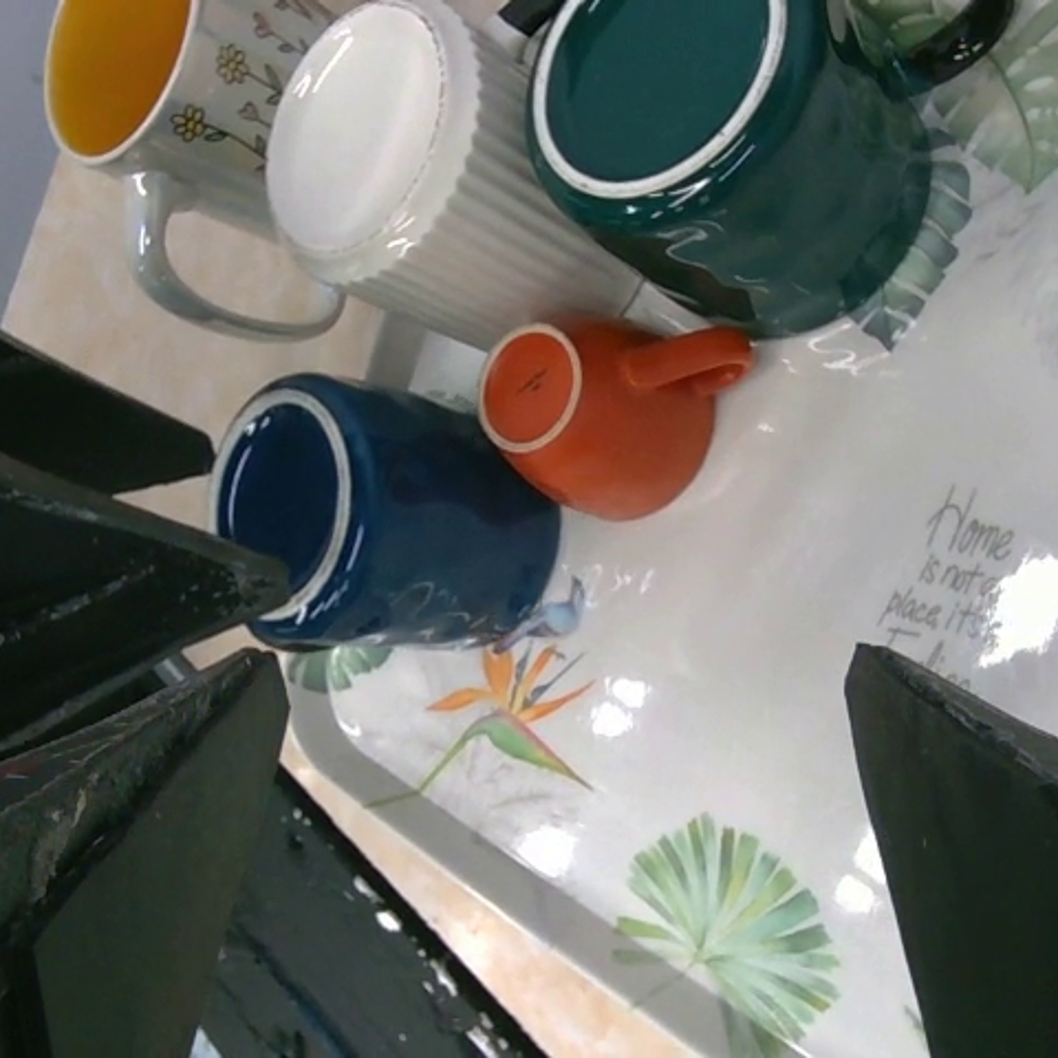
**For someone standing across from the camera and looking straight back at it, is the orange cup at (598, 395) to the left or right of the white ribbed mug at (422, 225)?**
Left

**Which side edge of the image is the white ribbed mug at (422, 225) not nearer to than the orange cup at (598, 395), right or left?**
Right

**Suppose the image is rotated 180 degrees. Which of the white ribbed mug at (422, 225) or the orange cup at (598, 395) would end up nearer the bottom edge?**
The white ribbed mug

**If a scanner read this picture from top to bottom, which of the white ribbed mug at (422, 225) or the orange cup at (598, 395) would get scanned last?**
The orange cup

